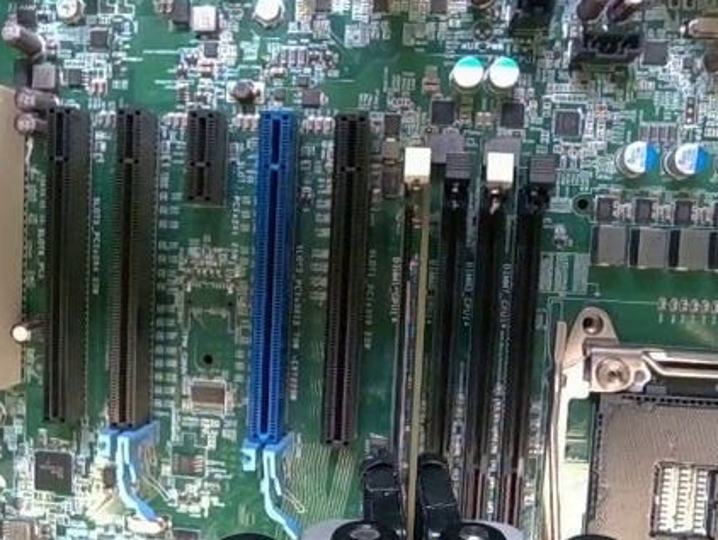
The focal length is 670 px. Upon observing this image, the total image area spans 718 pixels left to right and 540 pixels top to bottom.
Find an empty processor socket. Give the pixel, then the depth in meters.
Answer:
[683,453], 0.179 meters

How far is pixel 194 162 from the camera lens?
18.4cm

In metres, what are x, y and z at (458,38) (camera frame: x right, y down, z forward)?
(0.027, -0.063, 0.184)

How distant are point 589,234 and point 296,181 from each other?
0.081 meters

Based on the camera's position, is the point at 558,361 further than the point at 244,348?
No

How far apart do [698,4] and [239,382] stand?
0.161 metres

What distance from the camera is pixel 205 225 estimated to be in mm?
192

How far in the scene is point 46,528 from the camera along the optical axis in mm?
199

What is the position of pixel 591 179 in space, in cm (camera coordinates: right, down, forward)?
(6.2, -2.4, 18.1)

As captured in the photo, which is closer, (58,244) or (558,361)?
(558,361)

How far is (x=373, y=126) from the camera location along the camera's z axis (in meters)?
0.187

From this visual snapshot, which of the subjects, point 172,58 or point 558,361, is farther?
point 172,58

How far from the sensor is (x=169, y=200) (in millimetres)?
193

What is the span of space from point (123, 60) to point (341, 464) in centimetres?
13.1

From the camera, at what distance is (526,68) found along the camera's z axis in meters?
0.182

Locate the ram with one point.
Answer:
(414, 317)

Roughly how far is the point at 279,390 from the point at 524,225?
80 mm

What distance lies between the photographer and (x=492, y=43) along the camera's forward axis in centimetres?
18.3

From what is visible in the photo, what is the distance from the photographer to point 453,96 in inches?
7.26
